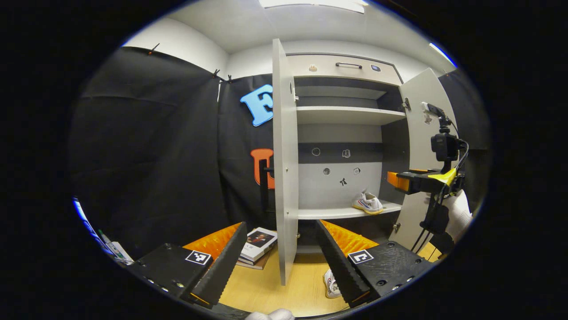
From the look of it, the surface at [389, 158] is 21 in from the camera.
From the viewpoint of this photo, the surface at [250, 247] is 20 in away.
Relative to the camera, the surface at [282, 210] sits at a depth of 9 in.
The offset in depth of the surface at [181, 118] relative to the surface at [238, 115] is -11 in.
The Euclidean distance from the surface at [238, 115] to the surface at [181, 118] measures 16 in.
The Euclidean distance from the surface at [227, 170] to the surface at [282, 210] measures 32 in.
